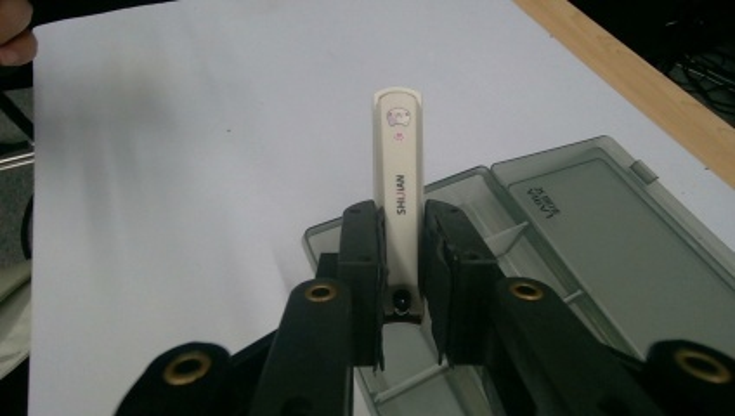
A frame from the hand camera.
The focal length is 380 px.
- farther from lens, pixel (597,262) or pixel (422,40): pixel (422,40)
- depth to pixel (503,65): 38 centimeters
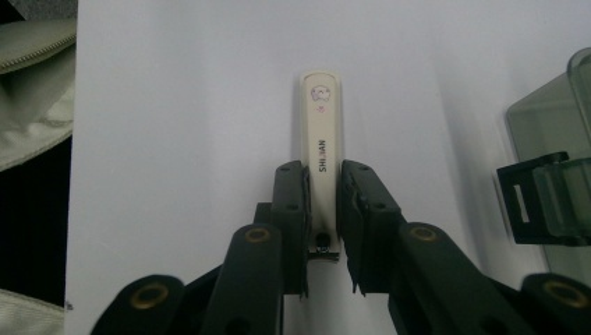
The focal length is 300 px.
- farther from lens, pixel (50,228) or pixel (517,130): pixel (50,228)
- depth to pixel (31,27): 22 centimeters
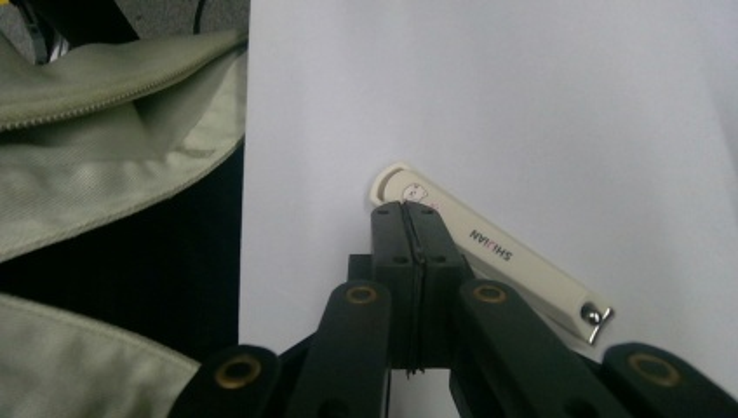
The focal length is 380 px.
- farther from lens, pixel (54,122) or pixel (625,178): pixel (54,122)
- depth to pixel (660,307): 10 centimeters
